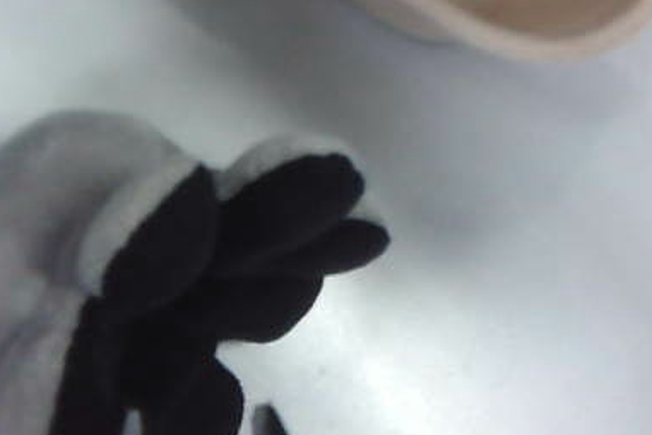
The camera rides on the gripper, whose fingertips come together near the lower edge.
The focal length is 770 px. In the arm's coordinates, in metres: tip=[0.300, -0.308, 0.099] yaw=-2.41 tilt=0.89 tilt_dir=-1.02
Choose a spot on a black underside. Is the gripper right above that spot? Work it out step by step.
Black underside: at (221, 293)
Spot straight below the gripper: (168, 413)
Offset right in the image ≈ 0.007 m
Offset up in the image ≈ 0.019 m
Image right, in the arm's axes = (cos(yaw), sin(yaw)) = (cos(-2.41), sin(-2.41)) = (-0.744, -0.668)
Image up, in the arm's axes = (-sin(yaw), cos(yaw)) = (0.668, -0.744)
Move = offset right · image right + offset up · image up = 0.007 · (-0.744, -0.668) + 0.019 · (0.668, -0.744) = (0.007, -0.019) m
Goal = tip + move = (0.300, -0.308) + (0.007, -0.019) = (0.307, -0.327) m
Distance to move = √(0.007² + (-0.019)²) = 0.02025 m
Lined up (within 0.02 m)? 0.02025 ≥ 0.02, so no
